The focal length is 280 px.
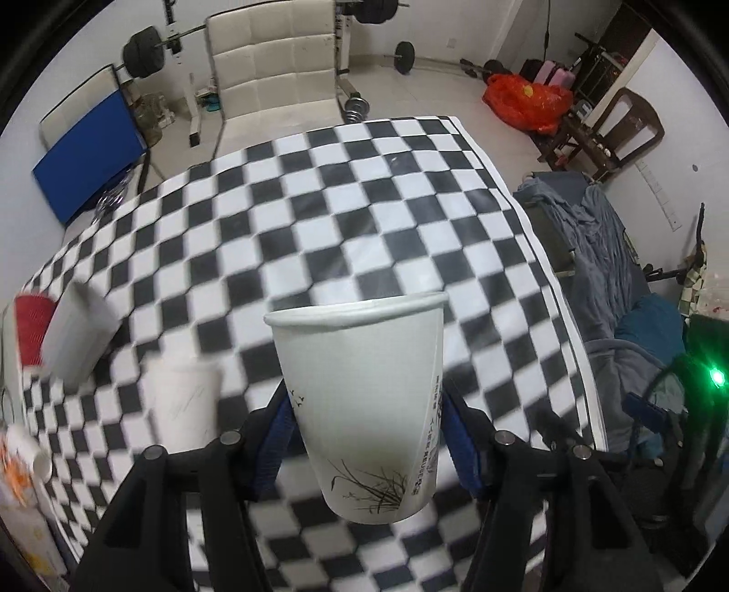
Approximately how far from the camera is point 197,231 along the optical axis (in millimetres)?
264

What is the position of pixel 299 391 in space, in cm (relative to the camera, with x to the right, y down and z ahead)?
(-2.2, 2.6, 8.7)

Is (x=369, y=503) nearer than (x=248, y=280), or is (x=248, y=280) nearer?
(x=369, y=503)

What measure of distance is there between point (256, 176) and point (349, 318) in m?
0.299

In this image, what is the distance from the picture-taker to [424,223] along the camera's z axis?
297 millimetres

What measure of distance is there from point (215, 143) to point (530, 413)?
1653mm

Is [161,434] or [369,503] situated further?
[161,434]

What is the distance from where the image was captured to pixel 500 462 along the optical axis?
0.217 ft

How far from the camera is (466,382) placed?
255 mm

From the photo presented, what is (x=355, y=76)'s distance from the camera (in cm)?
141.6

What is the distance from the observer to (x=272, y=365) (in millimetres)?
238

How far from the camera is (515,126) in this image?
144.7 centimetres

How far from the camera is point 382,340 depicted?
79mm

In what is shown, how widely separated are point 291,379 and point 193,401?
0.655 ft

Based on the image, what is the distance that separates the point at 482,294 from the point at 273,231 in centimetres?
23.0

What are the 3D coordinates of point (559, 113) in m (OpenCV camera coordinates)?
(1.293, -1.319, 1.189)

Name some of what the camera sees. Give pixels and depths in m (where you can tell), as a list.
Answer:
- red cup [30,328]
- cream padded chair [274,64]
- counter [365,205]: 0.294 m
- grey cup [78,333]
- orange bag [529,100]: 1.199 m

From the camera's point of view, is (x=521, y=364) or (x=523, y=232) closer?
(x=521, y=364)
